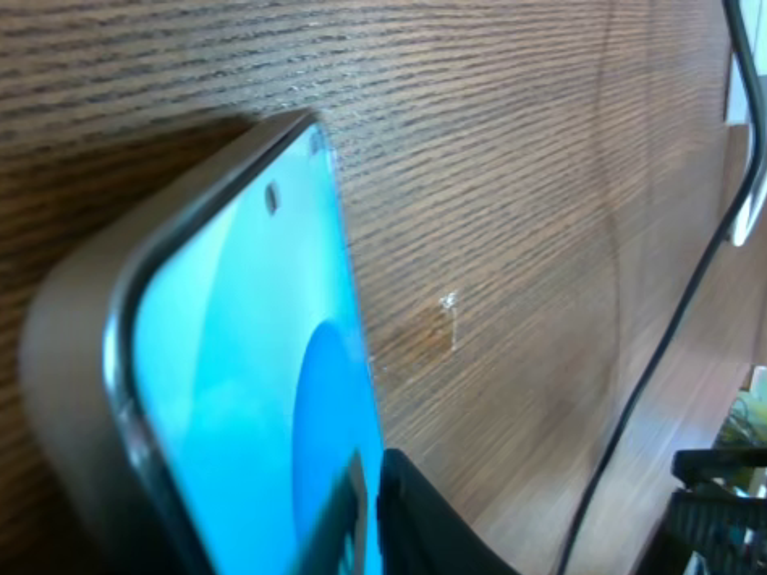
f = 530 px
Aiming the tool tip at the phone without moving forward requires 1 centimetre left and 4 centimetres up.
